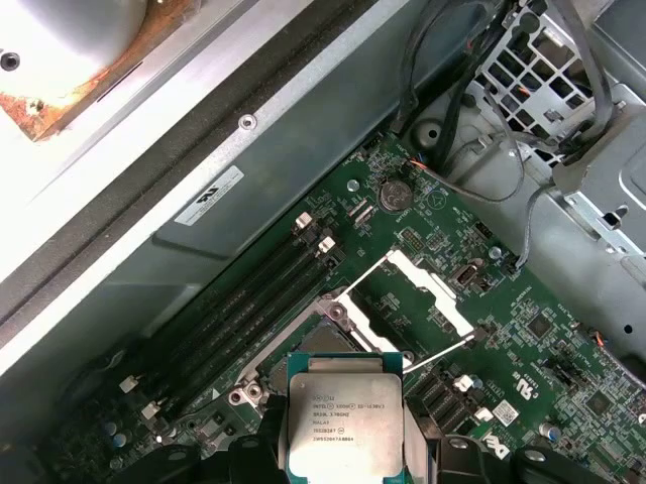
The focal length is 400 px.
Report the depth value at the spot at column 455, row 352. Round it.
Answer: approx. 0.25 m
Is the thin locking lever at column 440, row 354 nearer to the point the photo was taken from than the spot at column 627, row 50? Write 1 for yes and 0 for no.
Answer: 0
quick q: the spot at column 0, row 106 under 0.1 m from the cam? Write 1 for yes and 0 for no.
Answer: 0
Could you estimate how far the cpu cover at column 408, row 292 is from the camera? Round it.
Answer: approx. 0.25 m
Of the two, the spot at column 315, row 359 and the spot at column 489, row 218, which is closest to the camera?
Answer: the spot at column 315, row 359
What's the distance from my viewpoint to the spot at column 188, row 285? Round it.
Answer: approx. 0.24 m
Next, the distance between the cpu cover at column 408, row 292 and the spot at column 0, row 106. Round it.
Answer: approx. 0.31 m
If I'm looking through this camera, how far away is the spot at column 457, row 415? Round it.
Answer: approx. 0.24 m
